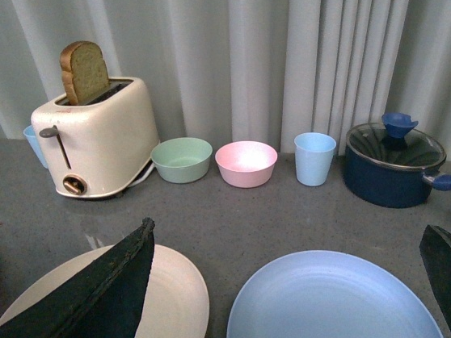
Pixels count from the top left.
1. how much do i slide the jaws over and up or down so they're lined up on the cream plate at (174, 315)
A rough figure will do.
10 centimeters to the left and 26 centimeters down.
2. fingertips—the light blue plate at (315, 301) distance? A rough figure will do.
32 centimeters.
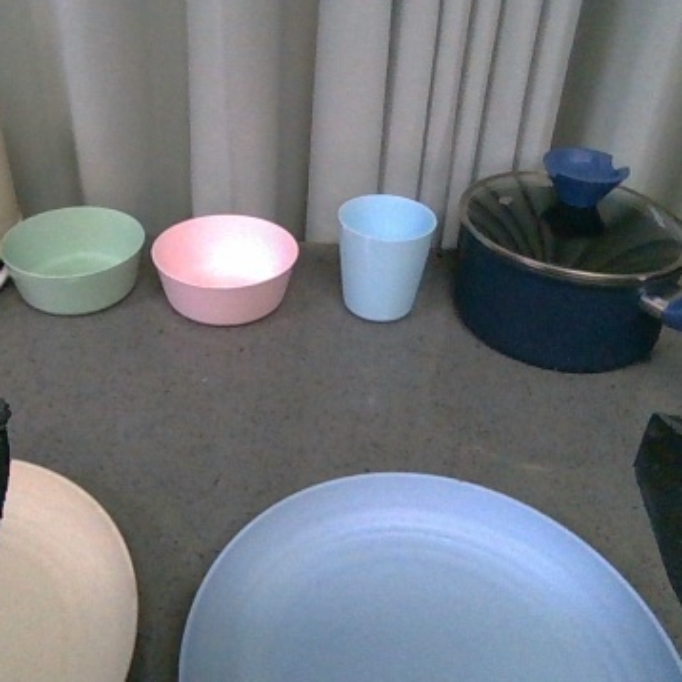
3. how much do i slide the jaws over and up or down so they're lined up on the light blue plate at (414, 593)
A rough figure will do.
7 centimeters to the right and 27 centimeters down.
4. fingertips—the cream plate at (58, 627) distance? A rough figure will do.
32 centimeters.
